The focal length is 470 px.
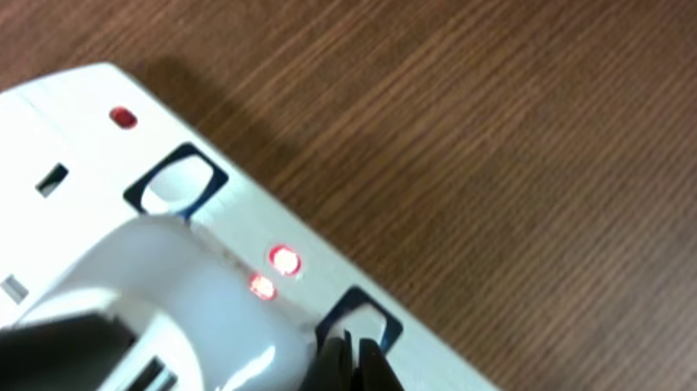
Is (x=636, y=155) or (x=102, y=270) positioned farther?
(x=636, y=155)

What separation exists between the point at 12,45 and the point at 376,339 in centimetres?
14.2

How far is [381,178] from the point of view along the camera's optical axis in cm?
13.2

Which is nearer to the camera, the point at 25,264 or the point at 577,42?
the point at 25,264

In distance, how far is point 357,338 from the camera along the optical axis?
0.10 metres

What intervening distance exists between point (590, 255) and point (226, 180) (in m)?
0.10

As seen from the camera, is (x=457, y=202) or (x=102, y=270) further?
(x=457, y=202)

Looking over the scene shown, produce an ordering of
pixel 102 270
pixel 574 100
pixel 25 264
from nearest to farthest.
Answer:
pixel 102 270, pixel 25 264, pixel 574 100

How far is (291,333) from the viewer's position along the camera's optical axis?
0.08 m

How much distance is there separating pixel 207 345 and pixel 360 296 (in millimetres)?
45

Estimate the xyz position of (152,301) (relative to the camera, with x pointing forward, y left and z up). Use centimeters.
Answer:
(7.1, 3.0, -1.6)

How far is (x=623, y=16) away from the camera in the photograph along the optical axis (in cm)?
13.6

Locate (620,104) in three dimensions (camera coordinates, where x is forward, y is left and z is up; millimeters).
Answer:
(132, -77, 26)

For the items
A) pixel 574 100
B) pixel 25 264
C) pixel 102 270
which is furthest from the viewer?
pixel 574 100

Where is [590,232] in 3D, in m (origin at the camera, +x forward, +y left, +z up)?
(0.127, -0.065, -0.010)

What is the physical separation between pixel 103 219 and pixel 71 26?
7.4cm

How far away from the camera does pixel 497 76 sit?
5.32 inches

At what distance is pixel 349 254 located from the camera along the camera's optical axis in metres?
0.13

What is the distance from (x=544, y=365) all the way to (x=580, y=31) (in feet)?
0.31

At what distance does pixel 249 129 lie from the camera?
136mm

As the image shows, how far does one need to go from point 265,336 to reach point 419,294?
0.06 meters

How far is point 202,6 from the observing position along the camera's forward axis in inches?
5.65

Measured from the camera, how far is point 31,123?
0.372ft
